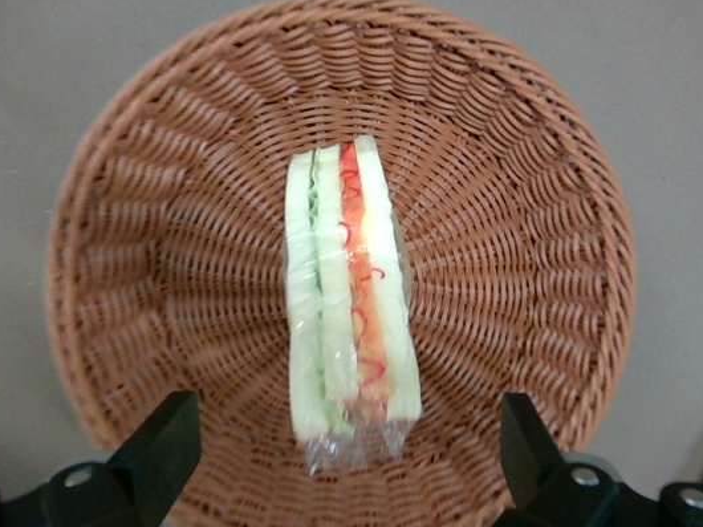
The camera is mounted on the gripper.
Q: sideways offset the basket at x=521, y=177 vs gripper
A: 87 mm right, more or less.
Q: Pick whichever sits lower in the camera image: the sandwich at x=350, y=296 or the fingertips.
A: The fingertips are lower in the camera image.
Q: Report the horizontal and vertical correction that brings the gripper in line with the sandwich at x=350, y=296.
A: Move the gripper 4 mm left and 21 mm up.
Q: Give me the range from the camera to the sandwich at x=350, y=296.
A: Estimated at 207 mm.
